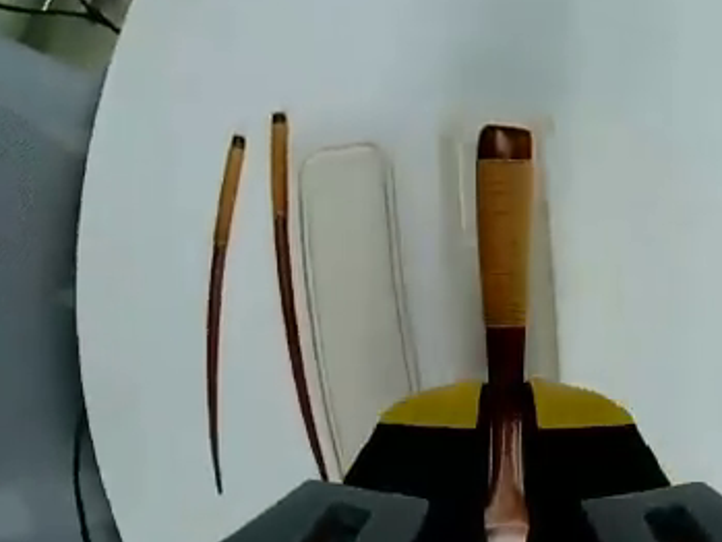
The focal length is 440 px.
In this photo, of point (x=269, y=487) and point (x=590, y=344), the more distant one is point (x=269, y=487).
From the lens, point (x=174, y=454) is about 10.9 inches away.
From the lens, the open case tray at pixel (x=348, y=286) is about 9.4 inches away.
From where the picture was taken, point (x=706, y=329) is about 7.4 inches away.
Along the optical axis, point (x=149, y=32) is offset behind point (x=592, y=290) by 3.3 inches.
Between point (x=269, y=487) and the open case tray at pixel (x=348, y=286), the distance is 5.7 inches.
